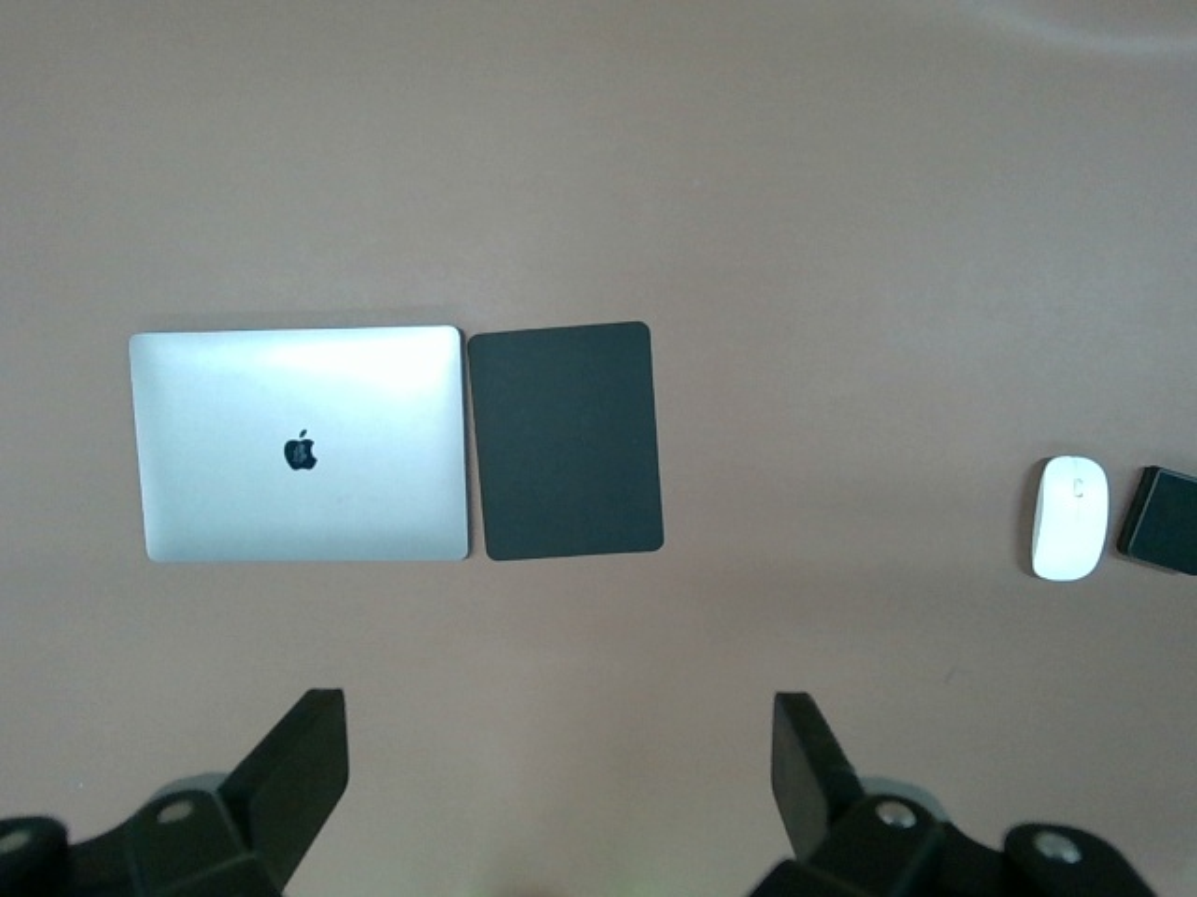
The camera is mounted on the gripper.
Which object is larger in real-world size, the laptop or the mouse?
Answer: The laptop.
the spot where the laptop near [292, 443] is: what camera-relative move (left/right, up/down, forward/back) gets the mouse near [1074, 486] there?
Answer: 27.4 inches to the left, then 1.5 inches up, then 0.9 inches forward.
